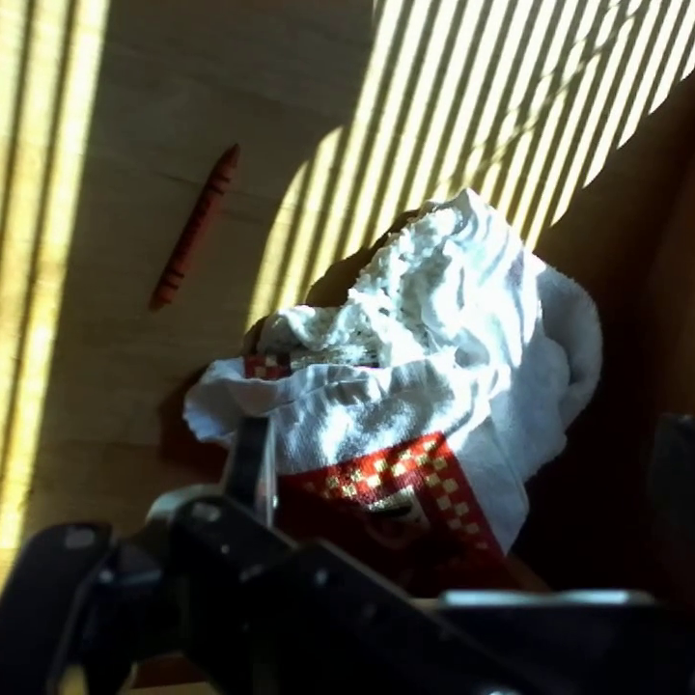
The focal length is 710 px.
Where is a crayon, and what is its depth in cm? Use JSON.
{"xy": [194, 229], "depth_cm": 34.9}
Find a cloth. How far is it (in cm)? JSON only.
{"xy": [406, 386], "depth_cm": 36.2}
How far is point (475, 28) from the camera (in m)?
0.38
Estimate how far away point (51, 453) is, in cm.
36.2
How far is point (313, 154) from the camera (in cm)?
36.5
